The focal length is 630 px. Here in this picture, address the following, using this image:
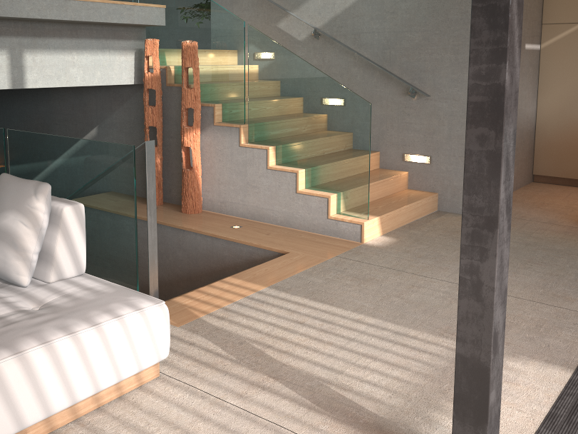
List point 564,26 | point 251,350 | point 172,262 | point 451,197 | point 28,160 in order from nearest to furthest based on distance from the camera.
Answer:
1. point 251,350
2. point 28,160
3. point 172,262
4. point 451,197
5. point 564,26

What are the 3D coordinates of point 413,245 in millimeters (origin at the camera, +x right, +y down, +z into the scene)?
(978, 222, 5049)

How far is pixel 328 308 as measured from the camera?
12.5 ft

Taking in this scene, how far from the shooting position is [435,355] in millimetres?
3243

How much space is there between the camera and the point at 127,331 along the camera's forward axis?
272 centimetres

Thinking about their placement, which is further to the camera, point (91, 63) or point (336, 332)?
point (91, 63)

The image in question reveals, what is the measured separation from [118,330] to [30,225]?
73cm

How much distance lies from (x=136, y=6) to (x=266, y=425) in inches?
170

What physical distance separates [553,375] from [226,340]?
1.59 m

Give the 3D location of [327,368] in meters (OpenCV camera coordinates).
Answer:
(0.18, 0.72, 3.10)

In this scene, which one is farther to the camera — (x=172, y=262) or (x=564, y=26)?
(x=564, y=26)

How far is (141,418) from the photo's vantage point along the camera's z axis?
2.67 metres

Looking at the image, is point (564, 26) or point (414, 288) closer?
point (414, 288)

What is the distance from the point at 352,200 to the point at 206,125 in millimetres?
1655

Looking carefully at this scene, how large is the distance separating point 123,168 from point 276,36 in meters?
3.90

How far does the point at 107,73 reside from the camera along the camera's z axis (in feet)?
19.3

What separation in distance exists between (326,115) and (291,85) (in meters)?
0.43

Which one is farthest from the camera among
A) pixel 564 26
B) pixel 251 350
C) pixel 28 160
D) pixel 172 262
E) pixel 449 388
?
pixel 564 26

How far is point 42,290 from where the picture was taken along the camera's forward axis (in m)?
2.96

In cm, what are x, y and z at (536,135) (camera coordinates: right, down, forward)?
(293, -96, 747)

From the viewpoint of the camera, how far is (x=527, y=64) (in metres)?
6.93

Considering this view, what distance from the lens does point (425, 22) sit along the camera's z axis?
5.87 m

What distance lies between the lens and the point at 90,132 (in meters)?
7.00
